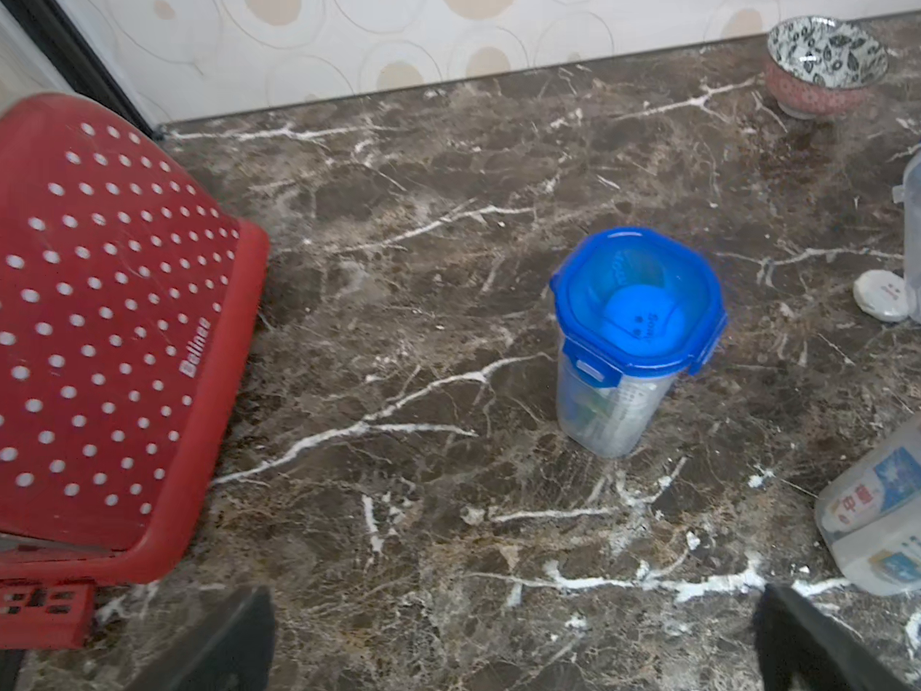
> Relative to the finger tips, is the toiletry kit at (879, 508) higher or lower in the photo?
higher
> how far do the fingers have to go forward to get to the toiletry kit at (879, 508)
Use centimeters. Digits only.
13.9
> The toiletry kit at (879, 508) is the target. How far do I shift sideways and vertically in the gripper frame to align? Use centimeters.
right by 20.3; down by 11.2
